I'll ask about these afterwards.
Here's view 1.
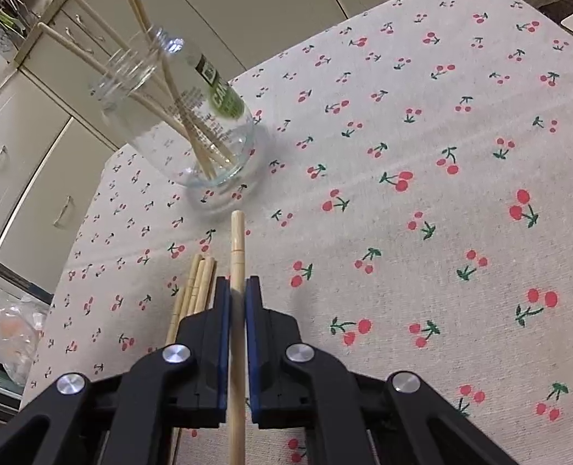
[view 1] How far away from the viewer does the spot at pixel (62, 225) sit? 1.067 meters.
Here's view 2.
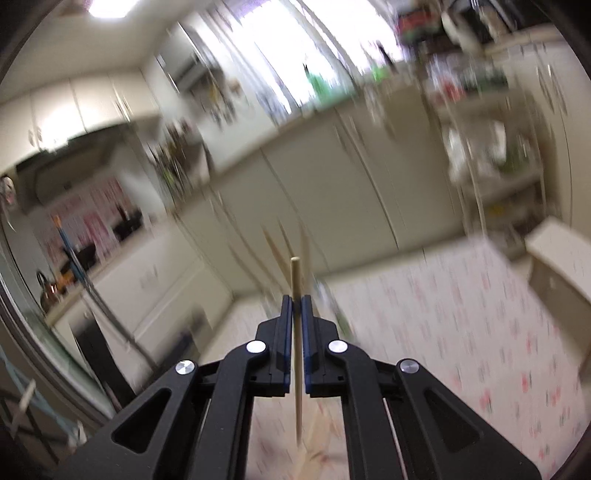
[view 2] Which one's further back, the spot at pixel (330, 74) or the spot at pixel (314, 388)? The spot at pixel (330, 74).
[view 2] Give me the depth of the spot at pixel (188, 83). 1.135 meters.
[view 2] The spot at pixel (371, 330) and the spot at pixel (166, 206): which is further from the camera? The spot at pixel (166, 206).
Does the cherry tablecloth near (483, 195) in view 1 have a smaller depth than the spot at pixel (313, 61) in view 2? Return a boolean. True
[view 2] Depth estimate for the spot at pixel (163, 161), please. 1.547 meters.
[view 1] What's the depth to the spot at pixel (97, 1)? 0.747 meters.
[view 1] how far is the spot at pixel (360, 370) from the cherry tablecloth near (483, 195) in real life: 0.093 meters.
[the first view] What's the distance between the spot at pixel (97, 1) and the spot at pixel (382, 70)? 1.030 meters.
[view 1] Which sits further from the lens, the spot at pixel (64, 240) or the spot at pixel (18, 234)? The spot at pixel (64, 240).
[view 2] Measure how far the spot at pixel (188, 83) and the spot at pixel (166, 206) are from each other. 1.079 meters.
